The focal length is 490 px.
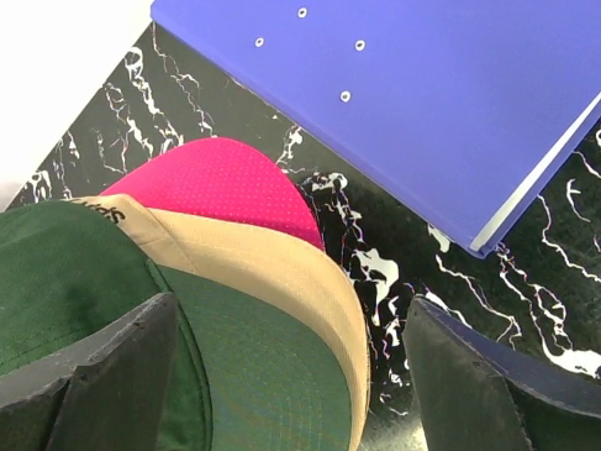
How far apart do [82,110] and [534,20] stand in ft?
1.604

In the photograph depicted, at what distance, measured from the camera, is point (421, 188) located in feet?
0.885

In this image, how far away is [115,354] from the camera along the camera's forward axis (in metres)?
0.099

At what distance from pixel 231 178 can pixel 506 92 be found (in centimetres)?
16.6

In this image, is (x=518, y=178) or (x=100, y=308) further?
(x=518, y=178)

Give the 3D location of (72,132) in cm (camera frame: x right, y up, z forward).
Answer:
(-27.3, 11.1, 57.6)

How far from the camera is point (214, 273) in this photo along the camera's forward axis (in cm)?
26.1

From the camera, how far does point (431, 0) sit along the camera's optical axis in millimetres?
294

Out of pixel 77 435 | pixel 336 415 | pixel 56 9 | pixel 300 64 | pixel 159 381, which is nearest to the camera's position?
pixel 77 435

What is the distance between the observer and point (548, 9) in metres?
0.267

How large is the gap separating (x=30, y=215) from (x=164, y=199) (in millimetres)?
78

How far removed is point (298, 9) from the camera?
1.096ft

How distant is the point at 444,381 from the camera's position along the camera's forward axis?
0.112 m

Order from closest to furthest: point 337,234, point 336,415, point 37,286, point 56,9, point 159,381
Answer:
point 159,381 < point 37,286 < point 336,415 < point 337,234 < point 56,9

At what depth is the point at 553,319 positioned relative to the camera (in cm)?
29.7

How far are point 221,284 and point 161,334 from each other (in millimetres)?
115

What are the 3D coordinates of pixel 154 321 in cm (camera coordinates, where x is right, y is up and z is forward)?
(-3.9, -2.6, 12.8)

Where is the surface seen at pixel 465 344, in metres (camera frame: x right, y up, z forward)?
(0.035, -0.025, 0.102)

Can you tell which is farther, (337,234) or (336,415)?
(337,234)

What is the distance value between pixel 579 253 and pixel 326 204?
0.179m

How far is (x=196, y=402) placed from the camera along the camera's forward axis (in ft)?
0.758

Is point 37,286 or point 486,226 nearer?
point 37,286

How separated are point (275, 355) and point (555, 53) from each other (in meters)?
0.215
